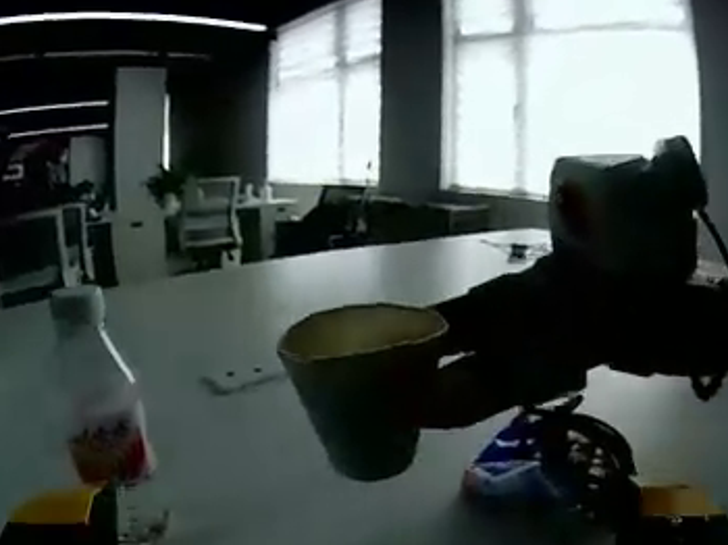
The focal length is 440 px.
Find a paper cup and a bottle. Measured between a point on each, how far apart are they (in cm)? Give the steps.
Paper cup: at (354, 360), depth ≈ 19.0 cm
Bottle: at (98, 387), depth ≈ 20.7 cm
Difference across the image ≈ 13.9 cm
Depth difference = 20.7 - 19.0 = 1.7 cm
Total distance = √(difference across the image² + depth difference²) = √(13.9² + 1.7²) = 14.0 cm
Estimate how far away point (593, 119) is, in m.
2.071
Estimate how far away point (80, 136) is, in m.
4.800
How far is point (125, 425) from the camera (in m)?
0.217
